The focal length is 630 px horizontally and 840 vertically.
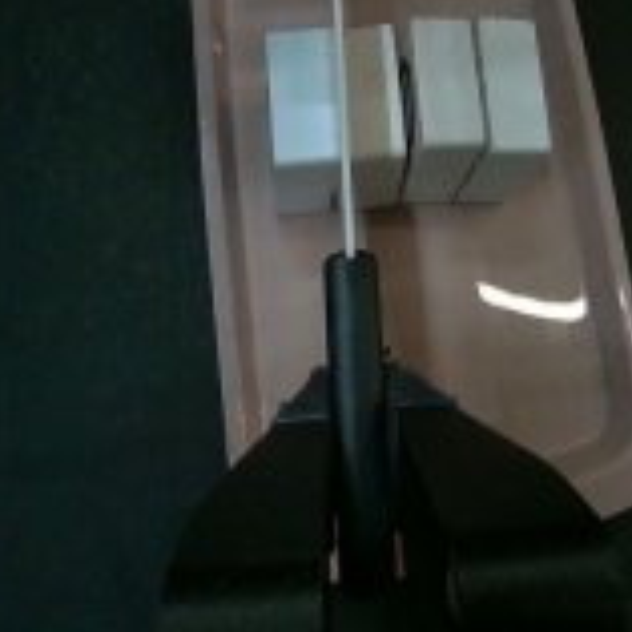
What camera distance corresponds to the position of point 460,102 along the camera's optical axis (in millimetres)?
193

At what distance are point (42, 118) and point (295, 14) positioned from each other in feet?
0.323

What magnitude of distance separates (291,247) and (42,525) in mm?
108

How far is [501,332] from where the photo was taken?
8.85 inches

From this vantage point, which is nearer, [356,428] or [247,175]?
[356,428]

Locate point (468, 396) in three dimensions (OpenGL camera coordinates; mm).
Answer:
(54, -21, -221)

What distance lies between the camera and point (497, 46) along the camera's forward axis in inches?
7.75

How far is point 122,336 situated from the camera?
0.724 ft

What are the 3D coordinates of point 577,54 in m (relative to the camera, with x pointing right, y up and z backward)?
(0.100, 0.075, -0.234)

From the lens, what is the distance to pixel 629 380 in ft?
0.708

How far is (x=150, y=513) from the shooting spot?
0.212 metres

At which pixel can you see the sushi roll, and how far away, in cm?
(444, 110), 19.2 cm

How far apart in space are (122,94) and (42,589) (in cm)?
13.1

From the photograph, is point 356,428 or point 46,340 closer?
point 356,428

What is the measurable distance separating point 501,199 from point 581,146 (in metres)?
0.035

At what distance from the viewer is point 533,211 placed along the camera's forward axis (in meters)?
0.232

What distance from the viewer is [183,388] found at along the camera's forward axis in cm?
21.9

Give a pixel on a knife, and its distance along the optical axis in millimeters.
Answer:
(356, 380), 122 millimeters
